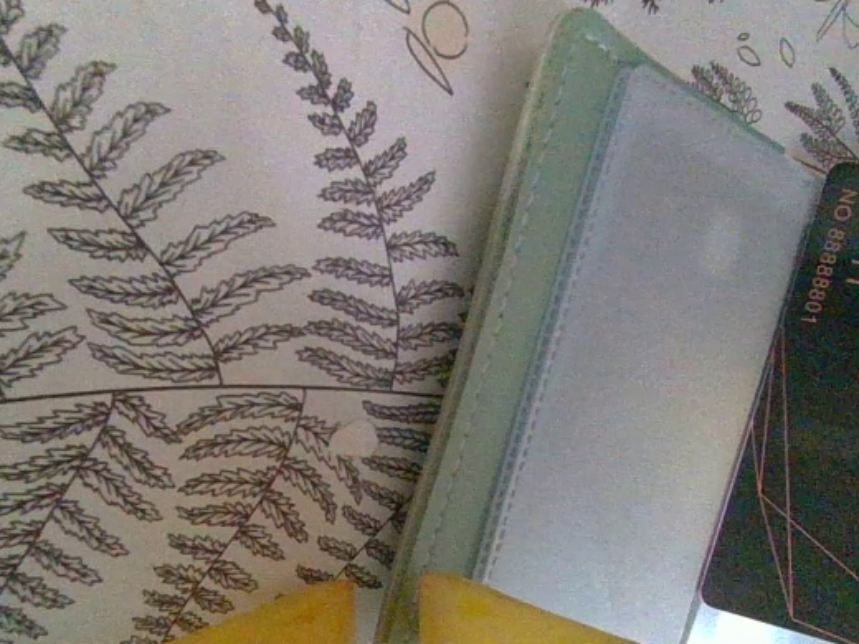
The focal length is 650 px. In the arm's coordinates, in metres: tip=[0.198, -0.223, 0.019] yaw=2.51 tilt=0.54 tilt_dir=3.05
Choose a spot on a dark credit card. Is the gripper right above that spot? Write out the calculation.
Dark credit card: pixel (833, 440)
Spot straight below the gripper: (388, 608)
Error right in the picture ~ 0.088 m
Error up in the picture ~ 0.015 m
Picture right, in the arm's axes = (cos(yaw), sin(yaw)) = (cos(2.51), sin(2.51)) = (-0.807, 0.590)
Picture up, in the arm's axes = (-sin(yaw), cos(yaw)) = (-0.590, -0.807)
Move = error right * picture right + error up * picture up = 0.088 * (-0.807, 0.590) + 0.015 * (-0.590, -0.807) = (-0.080, 0.040) m
New position = tip + move = (0.198, -0.223) + (-0.080, 0.040) = (0.118, -0.183) m
Distance to move = sqrt((-0.080)**2 + 0.040**2) = 0.089 m
Lined up (within 0.02 m)? 0.089 >= 0.02, so no
